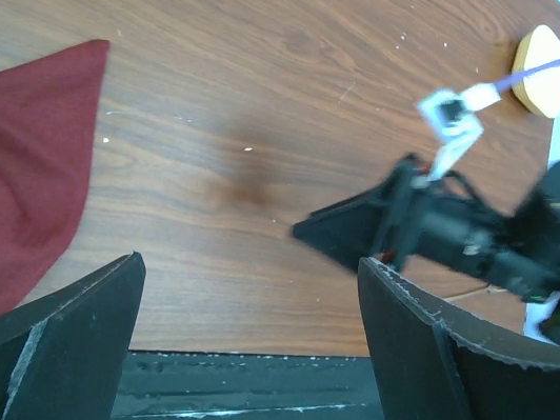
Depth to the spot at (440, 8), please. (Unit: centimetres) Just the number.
61.7
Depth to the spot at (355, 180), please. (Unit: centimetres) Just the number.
54.5
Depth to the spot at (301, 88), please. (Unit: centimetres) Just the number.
49.2
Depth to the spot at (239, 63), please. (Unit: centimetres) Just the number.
44.8
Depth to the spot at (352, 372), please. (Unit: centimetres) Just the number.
55.7
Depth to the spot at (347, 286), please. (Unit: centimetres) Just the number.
54.9
